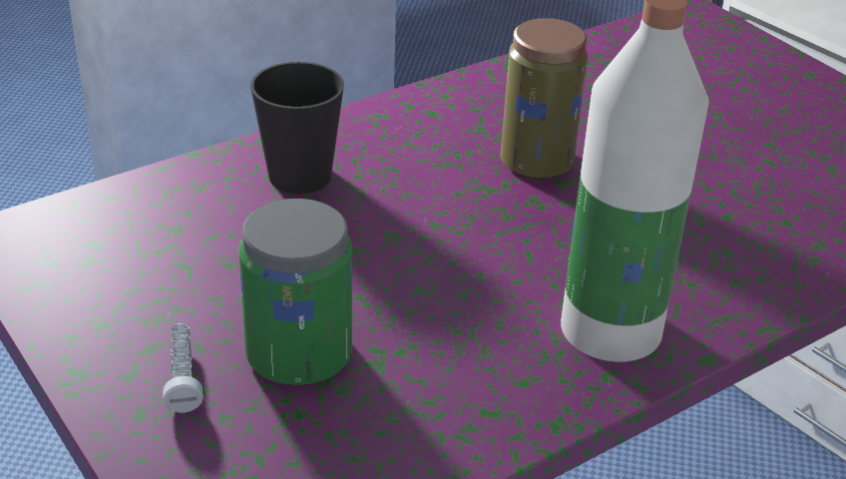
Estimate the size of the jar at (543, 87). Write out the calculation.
Real size ≈ 15.8 cm
Edges: (533, 177), (552, 19)
Size in the image = √((552 - 533)² + (177 - 19)²) = 159 px
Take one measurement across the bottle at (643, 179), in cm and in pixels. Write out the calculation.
Real size ≈ 8.5 cm
Edges: (582, 167), (691, 189)
Size in the image = √((691 - 582)² + (189 - 167)²) = 111 px
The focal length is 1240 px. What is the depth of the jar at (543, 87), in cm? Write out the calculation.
Depth = focal length × real size / size in the image = 1240 × 15.8 / 159 = 123.2 cm
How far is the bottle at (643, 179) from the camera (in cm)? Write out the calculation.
Depth = focal length × real size / size in the image = 1240 × 8.5 / 111 = 95.0 cm
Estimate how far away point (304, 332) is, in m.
0.968
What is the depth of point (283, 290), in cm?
94.2
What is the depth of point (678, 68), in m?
0.902
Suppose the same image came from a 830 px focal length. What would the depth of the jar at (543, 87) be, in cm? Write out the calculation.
Depth = focal length × real size / size in the image = 830 × 15.8 / 159 = 82.5 cm
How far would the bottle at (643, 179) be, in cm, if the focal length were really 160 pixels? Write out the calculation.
Depth = focal length × real size / size in the image = 160 × 8.5 / 111 = 12.3 cm
